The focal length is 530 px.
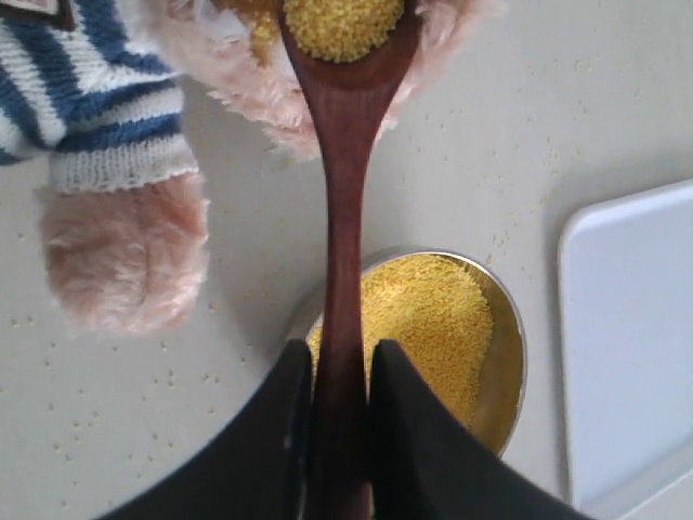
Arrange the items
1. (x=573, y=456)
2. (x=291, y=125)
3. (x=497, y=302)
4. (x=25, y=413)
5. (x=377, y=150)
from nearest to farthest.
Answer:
(x=291, y=125) < (x=25, y=413) < (x=497, y=302) < (x=377, y=150) < (x=573, y=456)

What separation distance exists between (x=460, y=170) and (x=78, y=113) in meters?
0.234

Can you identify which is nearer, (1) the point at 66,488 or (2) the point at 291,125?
(2) the point at 291,125

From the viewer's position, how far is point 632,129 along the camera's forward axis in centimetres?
40.7

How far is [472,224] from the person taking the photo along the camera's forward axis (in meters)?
0.344

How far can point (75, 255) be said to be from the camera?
15.4cm

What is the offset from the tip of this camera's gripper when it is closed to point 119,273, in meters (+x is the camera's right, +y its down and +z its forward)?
(-0.064, -0.022, 0.034)

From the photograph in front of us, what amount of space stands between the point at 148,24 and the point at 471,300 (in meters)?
0.208

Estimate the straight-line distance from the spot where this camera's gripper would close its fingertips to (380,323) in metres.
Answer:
0.153

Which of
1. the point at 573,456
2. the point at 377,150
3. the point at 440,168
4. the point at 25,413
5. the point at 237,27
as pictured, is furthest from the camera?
the point at 573,456

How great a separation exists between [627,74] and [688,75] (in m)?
0.075

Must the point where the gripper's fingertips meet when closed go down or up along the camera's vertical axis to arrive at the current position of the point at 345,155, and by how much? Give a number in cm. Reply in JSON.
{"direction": "up", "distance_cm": 4.9}

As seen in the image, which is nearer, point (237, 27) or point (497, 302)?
point (237, 27)

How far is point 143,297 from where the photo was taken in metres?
0.158

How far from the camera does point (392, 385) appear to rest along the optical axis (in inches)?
3.73

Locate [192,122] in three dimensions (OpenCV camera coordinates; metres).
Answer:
(-0.073, -0.055, 0.257)

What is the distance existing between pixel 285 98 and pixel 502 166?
0.213m

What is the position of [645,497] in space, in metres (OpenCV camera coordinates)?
(0.254, 0.219, 0.453)

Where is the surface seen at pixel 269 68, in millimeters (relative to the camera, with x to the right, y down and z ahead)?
(-22, -50, 158)

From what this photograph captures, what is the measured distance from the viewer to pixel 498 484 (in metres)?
0.067

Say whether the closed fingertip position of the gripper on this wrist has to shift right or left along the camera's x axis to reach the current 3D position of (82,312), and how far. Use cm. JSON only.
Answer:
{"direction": "left", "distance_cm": 7.5}

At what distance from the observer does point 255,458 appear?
0.072 metres

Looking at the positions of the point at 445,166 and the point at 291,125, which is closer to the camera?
the point at 291,125

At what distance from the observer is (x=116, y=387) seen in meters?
0.254

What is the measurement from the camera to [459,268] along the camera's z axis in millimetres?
276

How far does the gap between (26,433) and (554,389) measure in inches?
13.32

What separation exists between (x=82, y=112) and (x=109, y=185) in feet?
0.072
